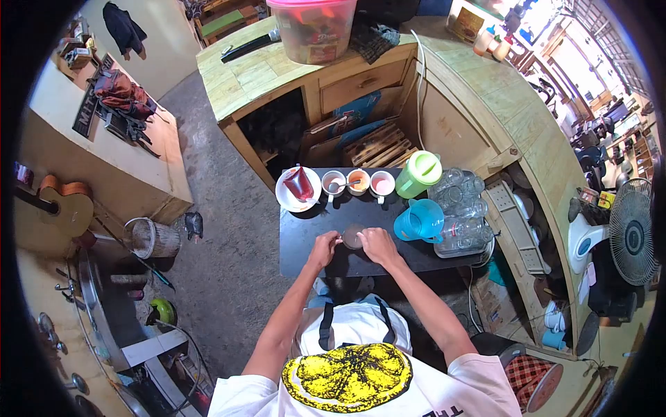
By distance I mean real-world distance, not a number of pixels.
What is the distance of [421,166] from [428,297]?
36.7 cm

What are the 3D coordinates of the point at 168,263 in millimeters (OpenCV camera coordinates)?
(-1662, 516, 1499)

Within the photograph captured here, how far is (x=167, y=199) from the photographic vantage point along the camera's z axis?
3.767 feet

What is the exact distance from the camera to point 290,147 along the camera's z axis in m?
0.812

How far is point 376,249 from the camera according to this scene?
0.531 m

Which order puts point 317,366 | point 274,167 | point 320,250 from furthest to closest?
1. point 274,167
2. point 320,250
3. point 317,366

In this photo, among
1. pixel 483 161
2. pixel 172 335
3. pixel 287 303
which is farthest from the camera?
pixel 172 335

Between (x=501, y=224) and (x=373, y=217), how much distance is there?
0.645 metres

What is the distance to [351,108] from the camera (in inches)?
32.87

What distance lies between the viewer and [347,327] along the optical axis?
426 mm

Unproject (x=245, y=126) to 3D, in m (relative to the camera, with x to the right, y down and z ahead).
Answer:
(-0.340, -0.293, 0.658)

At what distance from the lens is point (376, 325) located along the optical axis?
438mm

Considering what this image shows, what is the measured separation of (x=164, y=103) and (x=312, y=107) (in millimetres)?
2706

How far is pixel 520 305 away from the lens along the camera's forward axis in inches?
46.63

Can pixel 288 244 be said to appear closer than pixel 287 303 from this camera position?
No

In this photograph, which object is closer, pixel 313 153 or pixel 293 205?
pixel 293 205

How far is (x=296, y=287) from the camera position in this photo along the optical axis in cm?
48.8

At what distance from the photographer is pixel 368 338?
1.333ft

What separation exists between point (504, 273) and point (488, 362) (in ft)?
4.728

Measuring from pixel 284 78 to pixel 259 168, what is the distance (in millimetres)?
416

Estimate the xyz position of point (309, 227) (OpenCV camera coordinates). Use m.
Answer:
(-0.113, 0.061, 0.744)

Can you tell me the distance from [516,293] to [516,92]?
1522 mm
